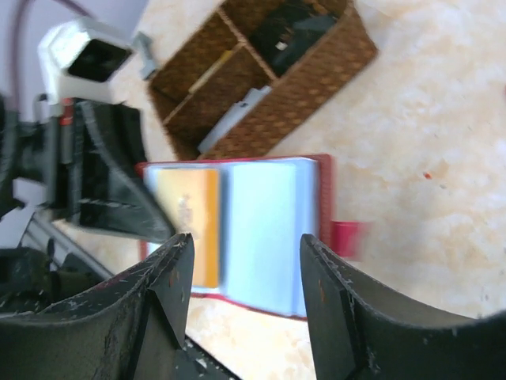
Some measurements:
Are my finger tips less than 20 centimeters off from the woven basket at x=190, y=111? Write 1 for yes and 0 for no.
0
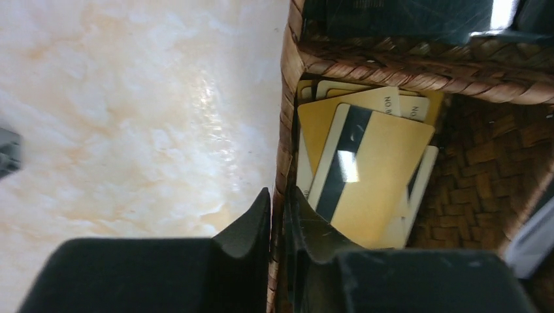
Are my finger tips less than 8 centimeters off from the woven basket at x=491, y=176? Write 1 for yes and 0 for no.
0
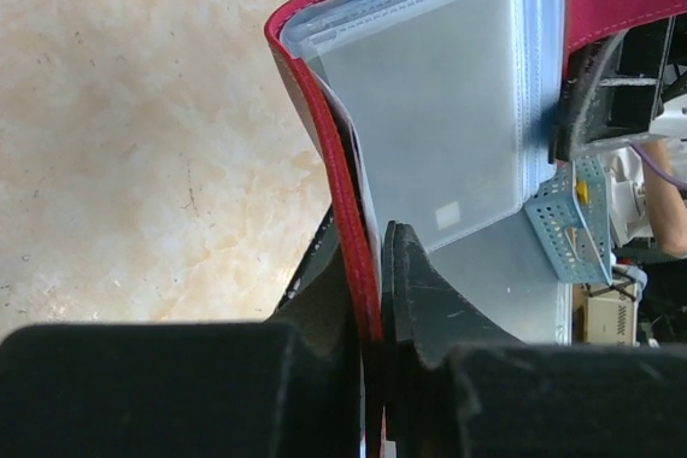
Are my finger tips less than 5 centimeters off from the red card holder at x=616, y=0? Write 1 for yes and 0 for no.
0
